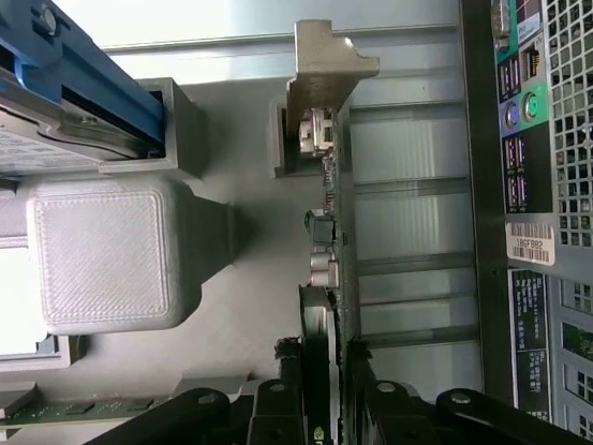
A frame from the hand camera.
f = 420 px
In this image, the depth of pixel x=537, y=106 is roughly 173 millimetres.
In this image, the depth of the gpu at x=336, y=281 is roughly 151 millimetres.
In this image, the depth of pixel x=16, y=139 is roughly 126 millimetres.
